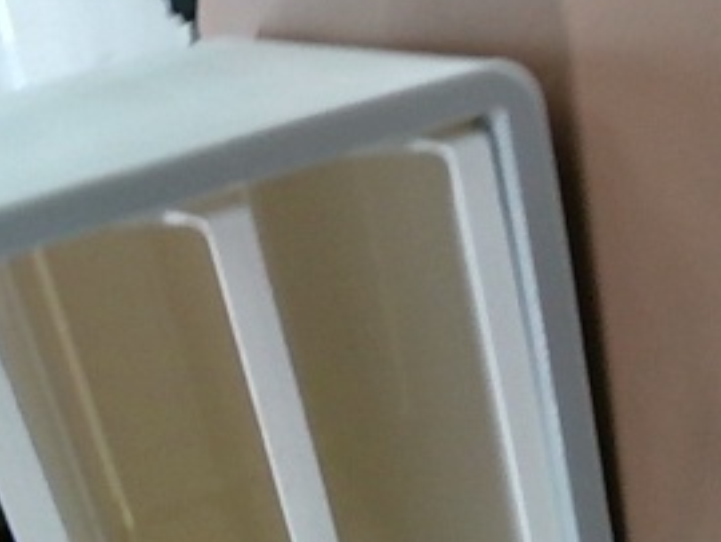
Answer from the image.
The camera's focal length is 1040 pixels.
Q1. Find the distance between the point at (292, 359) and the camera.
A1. 0.270m.

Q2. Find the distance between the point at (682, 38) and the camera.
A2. 0.222m.

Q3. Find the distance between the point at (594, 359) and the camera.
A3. 0.305m.

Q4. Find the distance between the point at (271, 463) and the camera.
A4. 0.279m.

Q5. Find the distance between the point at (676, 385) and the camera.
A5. 0.265m.

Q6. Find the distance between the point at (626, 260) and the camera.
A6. 0.272m.

